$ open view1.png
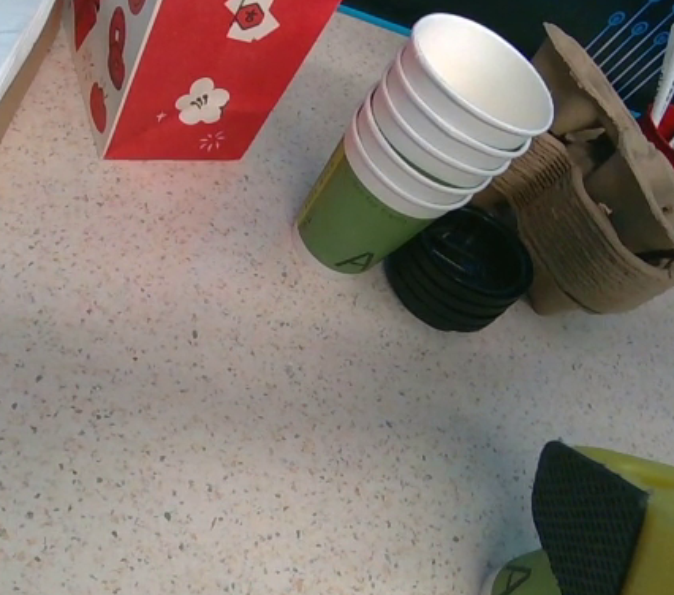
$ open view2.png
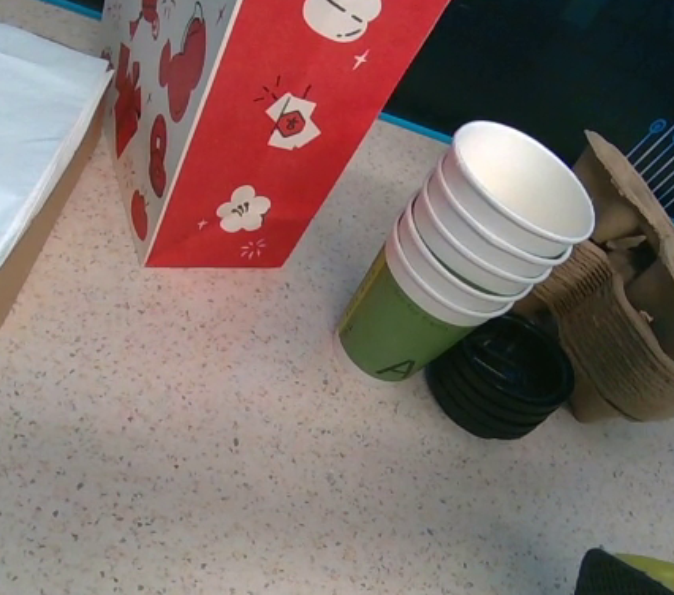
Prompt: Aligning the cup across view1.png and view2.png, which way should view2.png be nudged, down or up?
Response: up

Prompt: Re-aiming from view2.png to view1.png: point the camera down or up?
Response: down

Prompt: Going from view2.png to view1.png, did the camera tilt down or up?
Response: down

